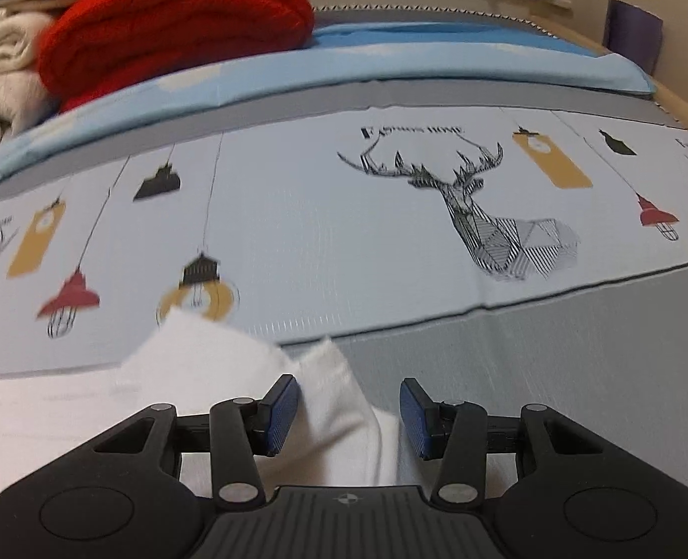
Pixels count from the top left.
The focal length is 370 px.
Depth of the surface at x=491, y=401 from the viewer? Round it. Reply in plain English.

I'd estimate 20 cm.

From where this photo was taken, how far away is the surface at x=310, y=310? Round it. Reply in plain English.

Somewhere near 25 cm.

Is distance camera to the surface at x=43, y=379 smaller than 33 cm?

Yes

